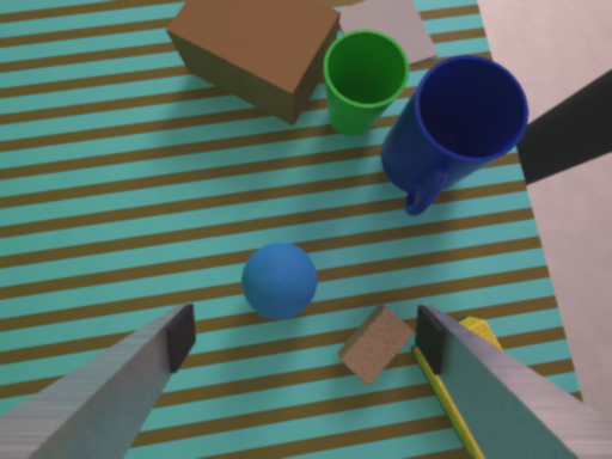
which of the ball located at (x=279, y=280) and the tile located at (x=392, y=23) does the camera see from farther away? The tile.
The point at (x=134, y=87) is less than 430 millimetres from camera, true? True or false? True.
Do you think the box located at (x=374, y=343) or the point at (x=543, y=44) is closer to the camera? The box located at (x=374, y=343).
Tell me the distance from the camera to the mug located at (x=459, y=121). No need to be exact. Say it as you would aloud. Three hundred three millimetres.
